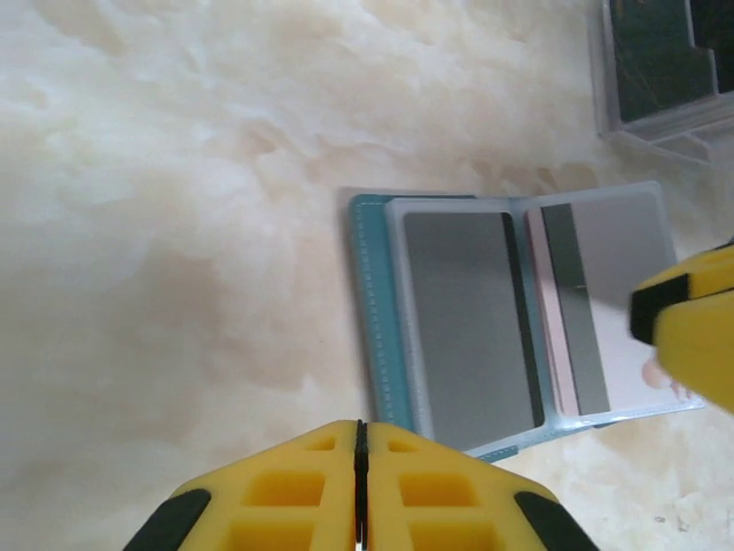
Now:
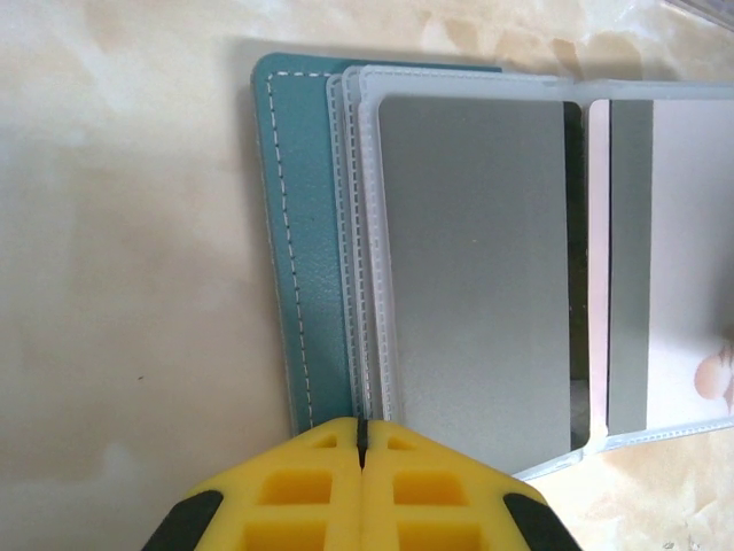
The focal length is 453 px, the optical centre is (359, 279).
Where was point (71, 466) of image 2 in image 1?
[289, 382]
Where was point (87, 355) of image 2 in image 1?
[298, 326]
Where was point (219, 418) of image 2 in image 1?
[357, 368]
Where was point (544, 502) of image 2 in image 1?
on the gripper
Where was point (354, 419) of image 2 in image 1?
on the gripper
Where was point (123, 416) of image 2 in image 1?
[312, 360]
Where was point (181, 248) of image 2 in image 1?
[341, 277]
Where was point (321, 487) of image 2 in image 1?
on the gripper
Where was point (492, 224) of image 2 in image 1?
[503, 268]
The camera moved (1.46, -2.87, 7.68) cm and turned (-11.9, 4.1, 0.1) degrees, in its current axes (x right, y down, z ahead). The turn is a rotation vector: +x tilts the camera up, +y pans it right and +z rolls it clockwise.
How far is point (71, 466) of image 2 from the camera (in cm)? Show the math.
Match in image 1: (289, 382)
Lens distortion: small
Corrected for the turn = (289, 382) rotated by (11.9, -4.1, -0.1) degrees = (258, 287)
Shift in x = 258 - 71 = 187 px
Pixels from centre = 258 - 359 = -101 px
Depth = (focal length · move right - pixels from centre · move ahead) / shift = (453 · 1.46 - (-101) · 7.68) / 187 = (661.38 - (-775.68)) / 187 = 1437.06 / 187 = 7.7 cm
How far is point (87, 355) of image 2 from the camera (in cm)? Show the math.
Match in image 1: (298, 326)
Lens distortion: small
Corrected for the turn = (298, 326) rotated by (11.9, -4.1, -0.1) degrees = (265, 232)
Shift in x = 265 - 87 = 178 px
Pixels from centre = 265 - 359 = -94 px
Depth = (focal length · move right - pixels from centre · move ahead) / shift = (453 · 1.46 - (-94) · 7.68) / 178 = (661.38 - (-721.92)) / 178 = 1383.3 / 178 = 7.8 cm
